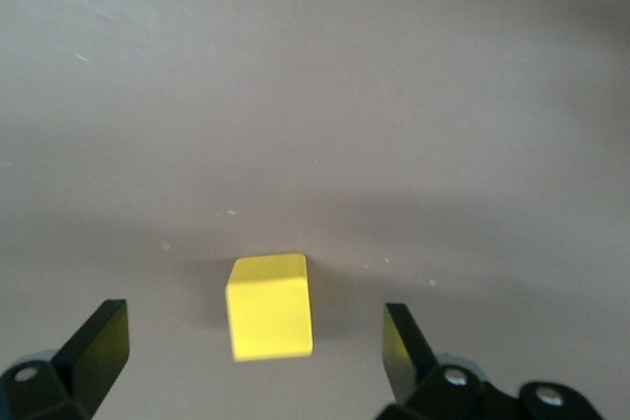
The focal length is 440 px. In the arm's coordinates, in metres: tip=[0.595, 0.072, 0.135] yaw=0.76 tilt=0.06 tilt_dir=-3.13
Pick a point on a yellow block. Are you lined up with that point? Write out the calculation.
Yellow block: pixel (269, 306)
Going straight down, the gripper lands at: (280, 224)
Offset right in the image ≈ -0.005 m
Offset up in the image ≈ -0.040 m
Image right, in the arm's axes = (cos(yaw), sin(yaw)) = (cos(0.76), sin(0.76)) = (0.725, 0.689)
Image up, in the arm's axes = (-sin(yaw), cos(yaw)) = (-0.689, 0.725)
Move = offset right · image right + offset up · image up = -0.005 · (0.725, 0.689) + (-0.040) · (-0.689, 0.725) = (0.024, -0.032) m
Target = tip + move = (0.595, 0.072) + (0.024, -0.032) = (0.619, 0.040) m
Length of the move = √(0.024² + (-0.032)²) = 0.040 m
Lined up (within 0.02 m)? 0.040 ≥ 0.02, so no
